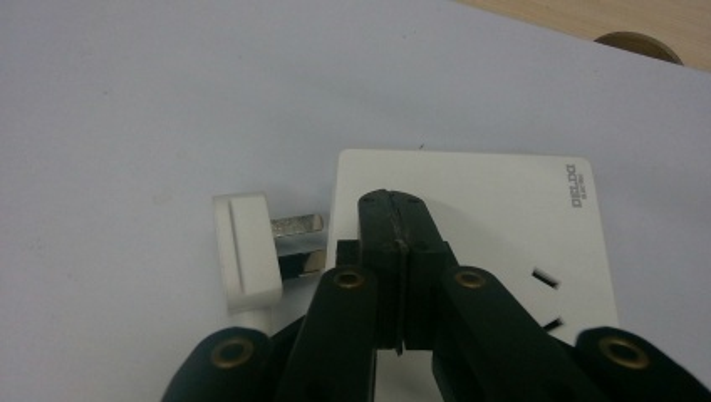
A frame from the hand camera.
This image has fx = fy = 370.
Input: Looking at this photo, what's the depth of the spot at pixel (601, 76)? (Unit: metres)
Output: about 0.155 metres
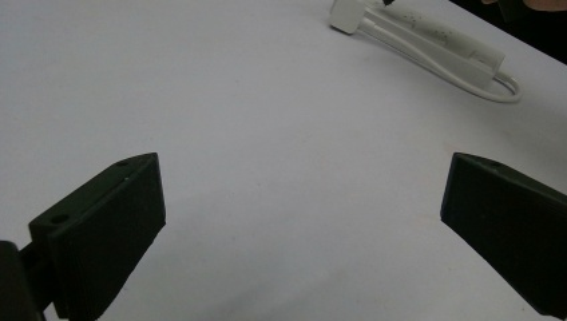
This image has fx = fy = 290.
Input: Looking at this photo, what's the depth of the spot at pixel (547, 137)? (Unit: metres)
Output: about 0.287 metres
